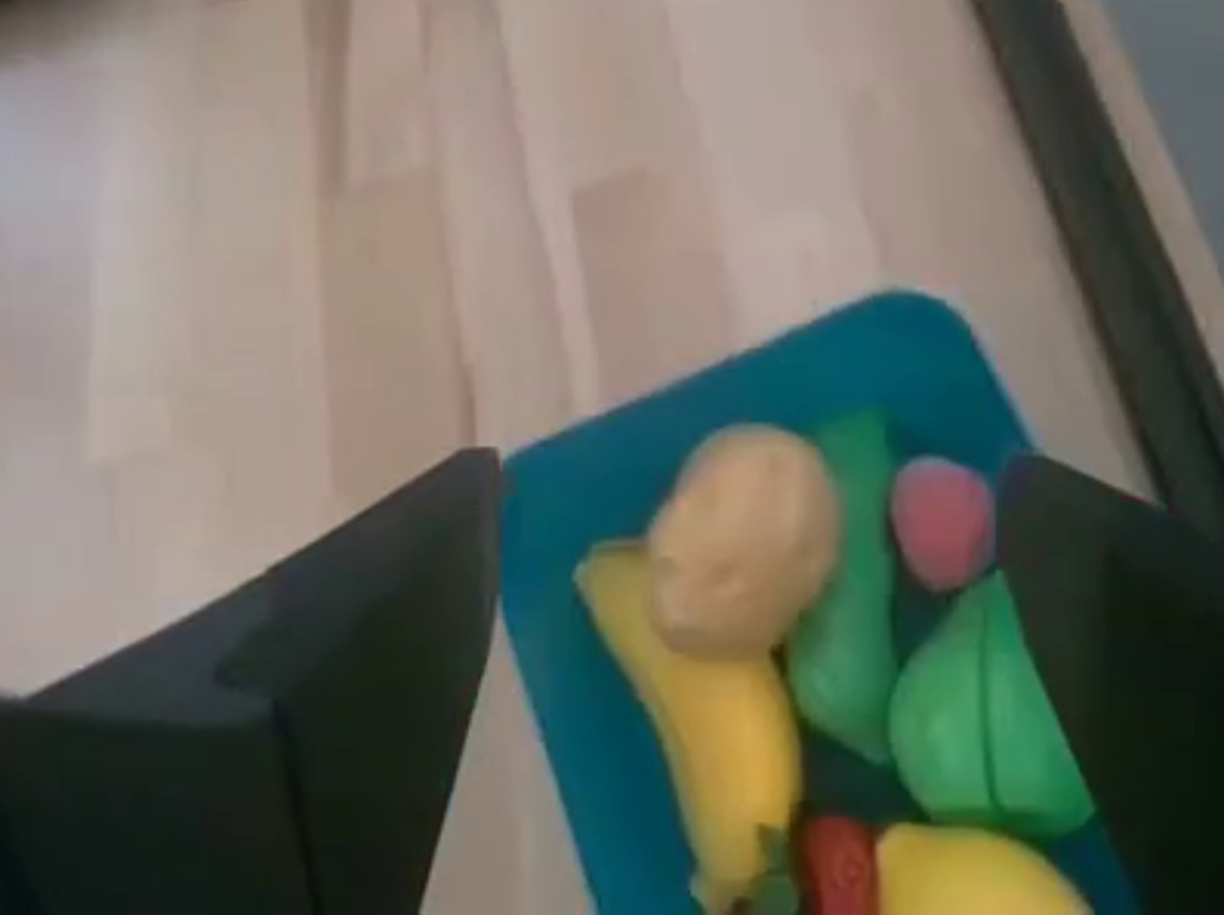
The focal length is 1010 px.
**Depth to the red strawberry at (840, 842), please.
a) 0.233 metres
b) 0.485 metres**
a)

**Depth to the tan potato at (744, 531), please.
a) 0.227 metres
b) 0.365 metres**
a)

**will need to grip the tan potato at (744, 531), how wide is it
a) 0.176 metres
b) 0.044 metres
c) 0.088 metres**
b)

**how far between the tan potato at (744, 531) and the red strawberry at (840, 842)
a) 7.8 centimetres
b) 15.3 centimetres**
a)

